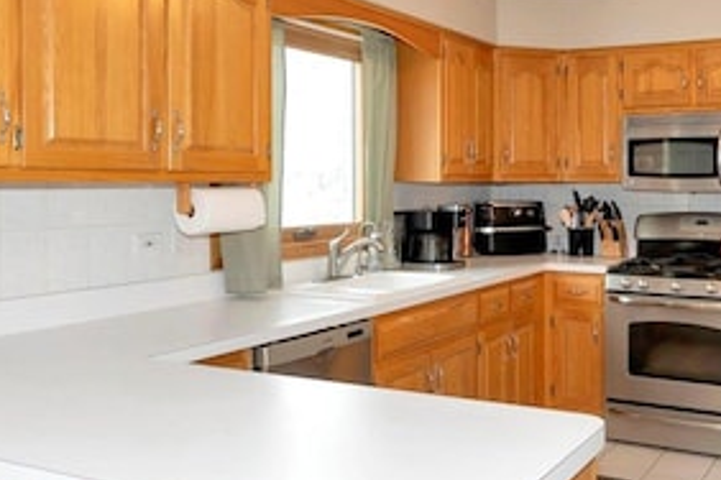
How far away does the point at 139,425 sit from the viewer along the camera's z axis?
155 cm

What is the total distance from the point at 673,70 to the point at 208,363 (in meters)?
2.99

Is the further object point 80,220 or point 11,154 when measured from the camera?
point 80,220

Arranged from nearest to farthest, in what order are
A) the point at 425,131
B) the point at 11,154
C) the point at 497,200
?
the point at 11,154, the point at 425,131, the point at 497,200

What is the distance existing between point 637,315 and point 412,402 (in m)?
2.68

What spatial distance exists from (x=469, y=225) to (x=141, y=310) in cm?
209

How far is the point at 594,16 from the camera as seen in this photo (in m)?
4.39

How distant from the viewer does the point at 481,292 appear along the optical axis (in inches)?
149

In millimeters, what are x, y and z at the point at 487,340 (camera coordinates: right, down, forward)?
(593, 461, 3819)

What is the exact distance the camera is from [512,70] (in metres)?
4.55

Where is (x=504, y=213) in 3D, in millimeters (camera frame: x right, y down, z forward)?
(815, -151, 4589)

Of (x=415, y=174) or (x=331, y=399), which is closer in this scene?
(x=331, y=399)

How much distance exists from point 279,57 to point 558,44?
5.98 ft

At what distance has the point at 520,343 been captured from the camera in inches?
162

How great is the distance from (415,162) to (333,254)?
80 centimetres

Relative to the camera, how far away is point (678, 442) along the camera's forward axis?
3.92 meters

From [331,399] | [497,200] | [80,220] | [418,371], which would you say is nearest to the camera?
[331,399]

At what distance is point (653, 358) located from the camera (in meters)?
3.99

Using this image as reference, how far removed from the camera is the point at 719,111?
404cm

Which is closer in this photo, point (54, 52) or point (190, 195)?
point (54, 52)

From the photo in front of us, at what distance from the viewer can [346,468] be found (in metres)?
1.25

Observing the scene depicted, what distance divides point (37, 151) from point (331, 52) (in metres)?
1.84

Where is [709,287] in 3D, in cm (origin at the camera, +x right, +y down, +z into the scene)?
(165, 22, 379)
